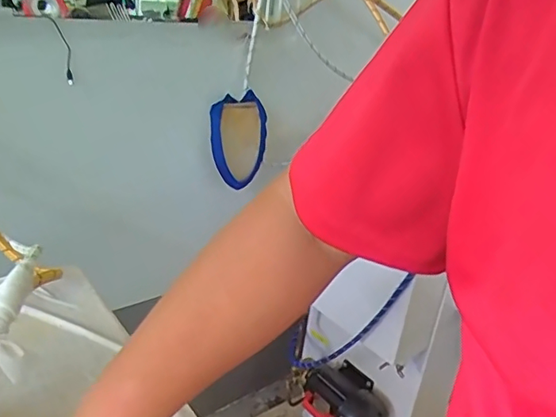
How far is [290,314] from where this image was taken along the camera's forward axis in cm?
41.3

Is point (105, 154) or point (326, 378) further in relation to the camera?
point (326, 378)

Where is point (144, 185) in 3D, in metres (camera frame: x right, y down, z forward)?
(-0.356, -0.060, 1.458)

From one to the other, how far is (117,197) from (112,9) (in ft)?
1.70

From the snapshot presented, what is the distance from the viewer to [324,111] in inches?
57.54

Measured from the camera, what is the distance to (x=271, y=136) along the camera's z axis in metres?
1.33

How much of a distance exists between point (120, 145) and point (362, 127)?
104.3cm

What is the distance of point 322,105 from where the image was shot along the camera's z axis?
4.740 ft

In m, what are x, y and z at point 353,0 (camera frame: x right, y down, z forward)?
(0.186, -0.515, 1.364)

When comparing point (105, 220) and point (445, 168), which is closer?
point (445, 168)

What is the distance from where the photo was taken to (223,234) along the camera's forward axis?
1.326 feet

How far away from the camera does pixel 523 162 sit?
0.783 feet

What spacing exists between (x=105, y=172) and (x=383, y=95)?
109.9cm

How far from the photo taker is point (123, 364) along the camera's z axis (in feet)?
1.23

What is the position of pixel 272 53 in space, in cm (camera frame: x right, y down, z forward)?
(-1.3, -36.2, 128.2)

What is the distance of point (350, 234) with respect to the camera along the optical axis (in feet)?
1.17

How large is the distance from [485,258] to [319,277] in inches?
6.54

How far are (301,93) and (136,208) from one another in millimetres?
542

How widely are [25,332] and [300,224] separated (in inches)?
15.64

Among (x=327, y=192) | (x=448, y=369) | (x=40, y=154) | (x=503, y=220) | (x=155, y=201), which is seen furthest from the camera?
(x=155, y=201)

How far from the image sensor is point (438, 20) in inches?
10.87

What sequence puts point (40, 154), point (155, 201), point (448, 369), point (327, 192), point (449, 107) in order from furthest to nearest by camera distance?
point (155, 201), point (448, 369), point (40, 154), point (327, 192), point (449, 107)

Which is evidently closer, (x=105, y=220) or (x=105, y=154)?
(x=105, y=154)
